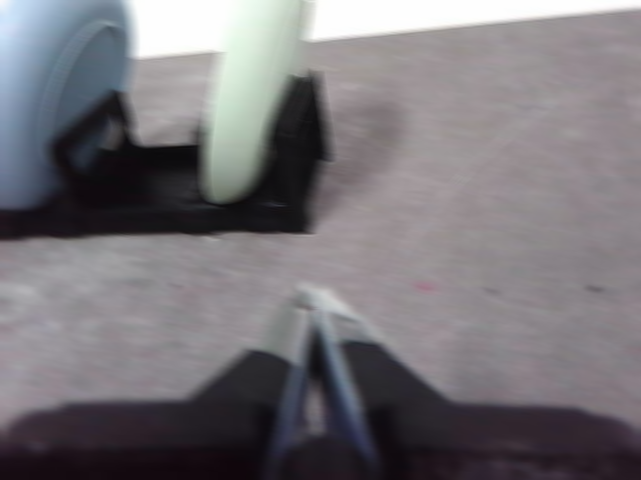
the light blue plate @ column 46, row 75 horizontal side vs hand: Left.
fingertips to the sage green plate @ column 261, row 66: 18.8cm.
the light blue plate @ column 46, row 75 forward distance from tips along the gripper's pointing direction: 22.3cm.
